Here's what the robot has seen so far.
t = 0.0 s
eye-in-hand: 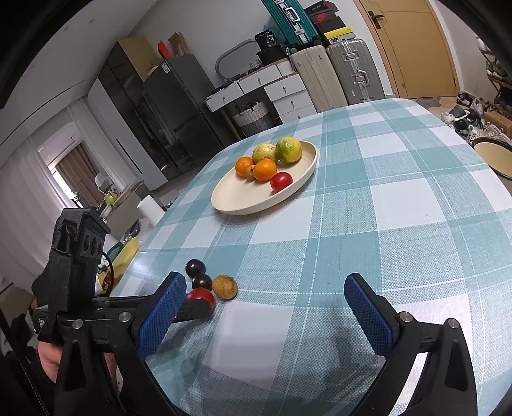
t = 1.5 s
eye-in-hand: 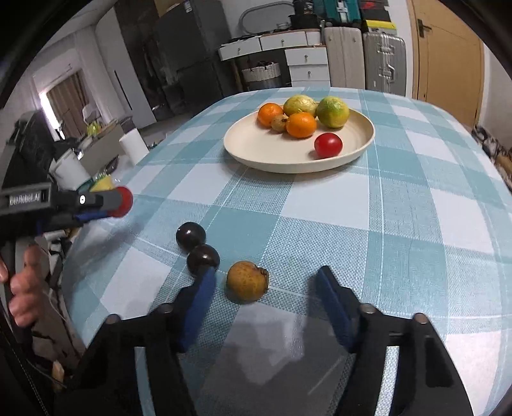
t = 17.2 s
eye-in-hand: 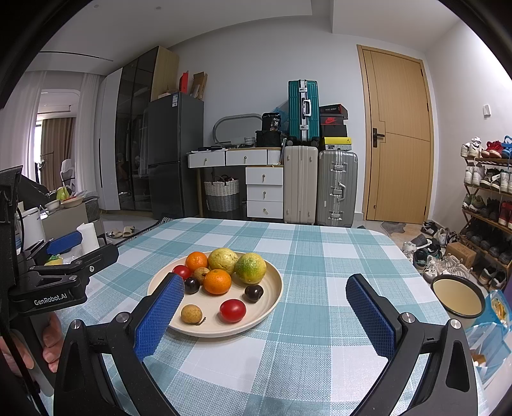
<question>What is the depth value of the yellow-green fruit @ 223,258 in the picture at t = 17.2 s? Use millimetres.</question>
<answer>310</answer>
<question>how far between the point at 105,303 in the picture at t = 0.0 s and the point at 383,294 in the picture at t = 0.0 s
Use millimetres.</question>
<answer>267</answer>
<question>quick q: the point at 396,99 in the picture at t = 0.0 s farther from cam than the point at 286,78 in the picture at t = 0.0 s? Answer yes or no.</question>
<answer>no</answer>
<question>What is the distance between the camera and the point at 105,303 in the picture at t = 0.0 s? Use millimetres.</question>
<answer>144</answer>
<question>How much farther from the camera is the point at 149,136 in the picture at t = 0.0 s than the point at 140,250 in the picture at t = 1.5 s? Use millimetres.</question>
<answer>2118</answer>
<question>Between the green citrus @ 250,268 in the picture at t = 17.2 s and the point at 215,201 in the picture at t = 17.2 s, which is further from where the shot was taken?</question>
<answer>point at 215,201 in the picture at t = 17.2 s</answer>
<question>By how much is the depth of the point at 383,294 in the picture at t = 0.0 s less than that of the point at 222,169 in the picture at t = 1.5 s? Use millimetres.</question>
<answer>120</answer>
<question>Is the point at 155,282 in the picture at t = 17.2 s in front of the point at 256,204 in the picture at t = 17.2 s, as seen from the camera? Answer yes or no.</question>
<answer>yes</answer>
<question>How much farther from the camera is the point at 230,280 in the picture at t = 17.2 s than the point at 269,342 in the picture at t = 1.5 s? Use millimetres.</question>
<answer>176</answer>
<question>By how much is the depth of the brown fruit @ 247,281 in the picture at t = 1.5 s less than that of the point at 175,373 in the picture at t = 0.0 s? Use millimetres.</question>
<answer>33</answer>
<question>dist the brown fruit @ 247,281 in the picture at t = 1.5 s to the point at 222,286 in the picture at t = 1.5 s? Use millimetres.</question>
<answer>35</answer>
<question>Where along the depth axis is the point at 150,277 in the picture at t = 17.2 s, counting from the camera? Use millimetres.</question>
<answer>315</answer>
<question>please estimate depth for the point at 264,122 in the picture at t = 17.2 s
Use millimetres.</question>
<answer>1879</answer>
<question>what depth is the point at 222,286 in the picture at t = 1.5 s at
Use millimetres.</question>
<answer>143</answer>
